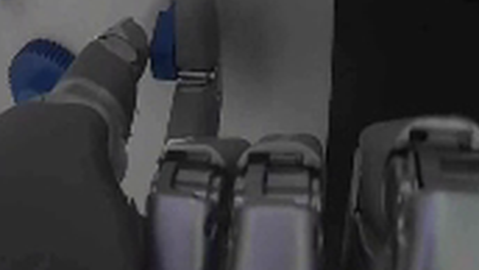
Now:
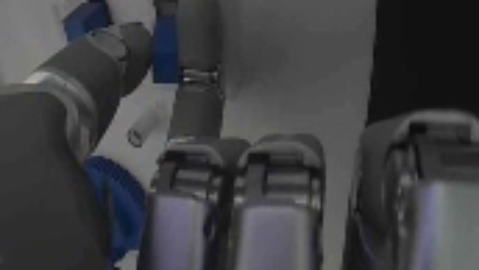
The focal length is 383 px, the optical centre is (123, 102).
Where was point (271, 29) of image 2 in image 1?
out of view
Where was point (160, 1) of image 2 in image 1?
out of view
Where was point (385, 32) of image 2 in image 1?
out of view
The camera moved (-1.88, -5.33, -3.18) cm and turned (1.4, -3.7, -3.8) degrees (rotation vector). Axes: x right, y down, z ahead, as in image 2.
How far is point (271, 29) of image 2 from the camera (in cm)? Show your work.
Match in image 1: out of view, so can't triangulate
Depth ≈ 13.2 cm
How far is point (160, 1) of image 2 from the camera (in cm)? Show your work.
Match in image 1: out of view, so can't triangulate
Depth ≈ 14.5 cm
